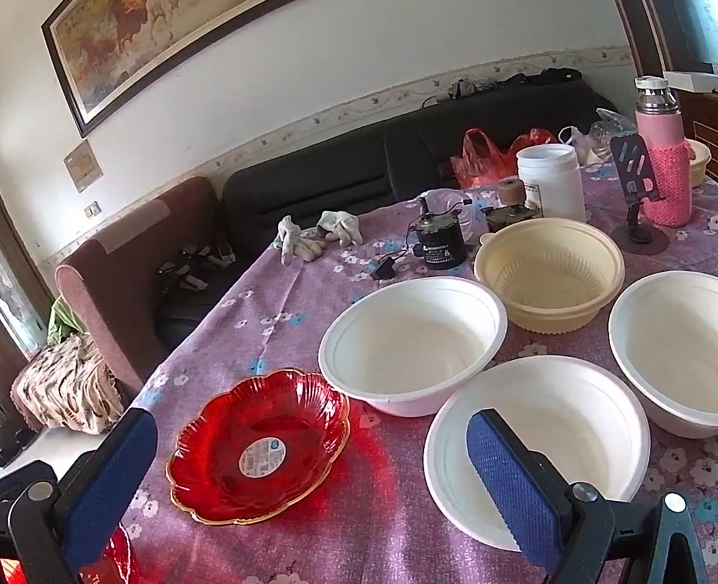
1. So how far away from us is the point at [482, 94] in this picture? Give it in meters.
1.38 meters
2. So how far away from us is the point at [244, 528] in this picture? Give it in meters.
0.22 meters
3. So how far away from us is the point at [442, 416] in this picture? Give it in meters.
0.22 meters
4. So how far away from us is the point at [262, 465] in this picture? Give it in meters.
0.28 meters
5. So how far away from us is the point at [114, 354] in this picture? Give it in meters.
1.22 meters
